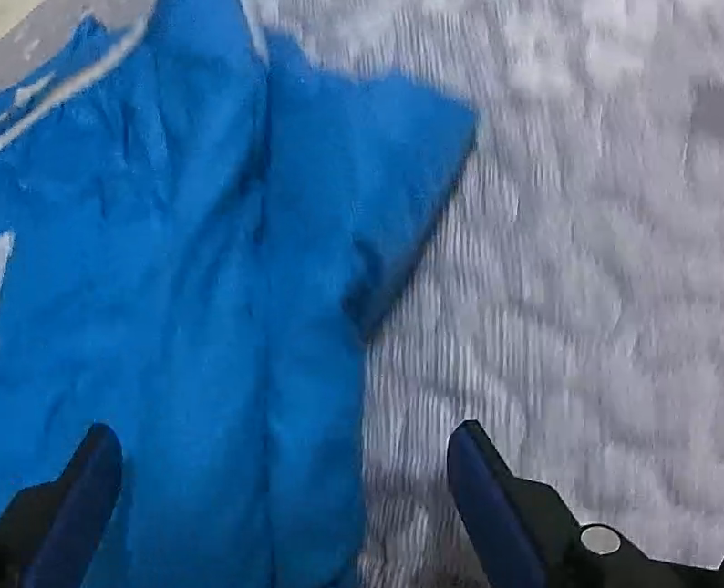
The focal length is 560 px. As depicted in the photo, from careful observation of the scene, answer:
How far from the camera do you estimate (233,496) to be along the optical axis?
0.12 m

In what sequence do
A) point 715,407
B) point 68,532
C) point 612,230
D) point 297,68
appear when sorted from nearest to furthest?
point 68,532
point 715,407
point 612,230
point 297,68

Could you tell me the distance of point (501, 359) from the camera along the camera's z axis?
14.4 cm

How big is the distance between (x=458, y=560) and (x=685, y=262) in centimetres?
9.6

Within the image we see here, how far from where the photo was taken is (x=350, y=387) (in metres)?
0.14

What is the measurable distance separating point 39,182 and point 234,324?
0.418 feet

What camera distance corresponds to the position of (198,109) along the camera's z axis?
14.8cm

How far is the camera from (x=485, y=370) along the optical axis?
147 mm

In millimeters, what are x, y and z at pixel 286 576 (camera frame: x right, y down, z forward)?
(-16, 67, 120)

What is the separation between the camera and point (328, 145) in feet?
0.47

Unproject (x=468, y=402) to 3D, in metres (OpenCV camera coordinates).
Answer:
(0.029, 0.029, 0.146)

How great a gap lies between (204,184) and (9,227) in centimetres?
10.5

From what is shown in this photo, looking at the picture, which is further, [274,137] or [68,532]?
[274,137]

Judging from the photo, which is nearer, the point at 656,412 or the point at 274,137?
the point at 656,412

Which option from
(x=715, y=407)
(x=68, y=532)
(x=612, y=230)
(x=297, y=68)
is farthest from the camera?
(x=297, y=68)

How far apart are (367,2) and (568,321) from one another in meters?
0.15

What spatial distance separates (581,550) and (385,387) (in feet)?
0.29

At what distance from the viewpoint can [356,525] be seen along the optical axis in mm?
136

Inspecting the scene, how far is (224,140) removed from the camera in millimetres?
142

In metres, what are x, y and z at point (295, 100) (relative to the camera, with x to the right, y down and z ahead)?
(-0.018, -0.056, 0.155)

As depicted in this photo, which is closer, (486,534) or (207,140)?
(486,534)

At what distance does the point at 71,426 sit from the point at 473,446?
0.11 meters

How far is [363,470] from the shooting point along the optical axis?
15.3cm
